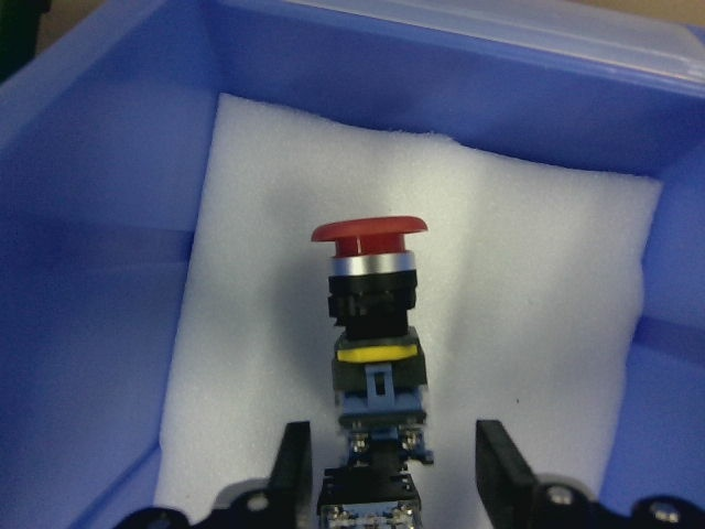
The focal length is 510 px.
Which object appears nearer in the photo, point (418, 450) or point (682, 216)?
point (418, 450)

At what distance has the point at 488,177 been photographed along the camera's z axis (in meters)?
0.21

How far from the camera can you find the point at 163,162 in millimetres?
168

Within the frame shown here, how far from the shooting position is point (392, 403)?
159mm

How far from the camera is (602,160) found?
205mm

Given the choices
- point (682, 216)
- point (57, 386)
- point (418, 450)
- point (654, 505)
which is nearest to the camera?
point (654, 505)

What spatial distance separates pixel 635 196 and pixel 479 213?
0.209 feet

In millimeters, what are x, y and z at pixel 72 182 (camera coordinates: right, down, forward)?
(-68, -20, 123)

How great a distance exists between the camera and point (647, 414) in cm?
19.8

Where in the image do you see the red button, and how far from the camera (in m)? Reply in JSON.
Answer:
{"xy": [369, 289], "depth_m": 0.157}

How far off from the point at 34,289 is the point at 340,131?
125 millimetres

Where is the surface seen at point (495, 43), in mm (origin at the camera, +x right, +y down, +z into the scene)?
(44, -70, 161)

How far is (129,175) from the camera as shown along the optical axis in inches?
5.86

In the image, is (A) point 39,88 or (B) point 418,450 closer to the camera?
(A) point 39,88

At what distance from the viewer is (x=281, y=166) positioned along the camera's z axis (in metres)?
0.20

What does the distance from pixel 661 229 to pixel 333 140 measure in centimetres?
13.7

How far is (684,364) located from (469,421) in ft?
0.27

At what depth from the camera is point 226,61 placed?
187 millimetres
